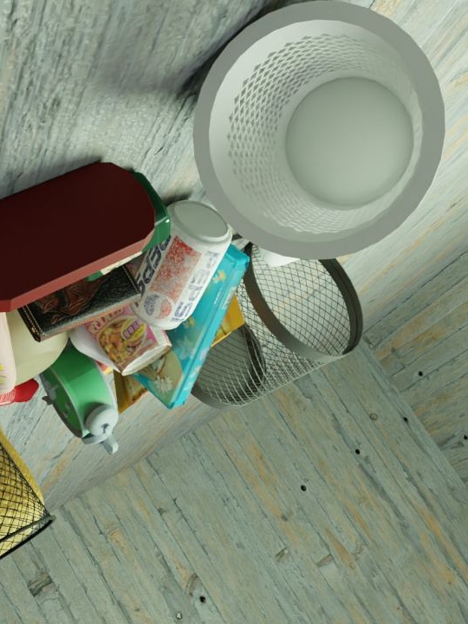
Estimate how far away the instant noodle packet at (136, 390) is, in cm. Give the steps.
Endpoints: (116, 394), (239, 305)
True size ≈ 21.1 cm
Size in the image = sqrt((239 - 116)^2 + (394 - 305)^2) = 152 px
Focal length ≈ 800 px
Distance = focal length * true size / size in the image = 800 * 21.1 / 152 = 111.1 cm
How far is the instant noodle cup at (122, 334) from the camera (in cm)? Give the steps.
Endpoints: (110, 313), (148, 365)
True size ≈ 7.8 cm
Size in the image = sqrt((148 - 110)^2 + (365 - 313)^2) = 64 px
Distance = focal length * true size / size in the image = 800 * 7.8 / 64 = 97.5 cm
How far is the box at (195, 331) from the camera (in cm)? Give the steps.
Endpoints: (248, 260), (150, 393)
True size ≈ 20.4 cm
Size in the image = sqrt((248 - 150)^2 + (393 - 260)^2) = 165 px
Distance = focal length * true size / size in the image = 800 * 20.4 / 165 = 98.9 cm
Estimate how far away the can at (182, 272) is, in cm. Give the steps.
Endpoints: (208, 205), (150, 325)
True size ≈ 14.8 cm
Size in the image = sqrt((208 - 150)^2 + (325 - 205)^2) = 133 px
Distance = focal length * true size / size in the image = 800 * 14.8 / 133 = 89.0 cm
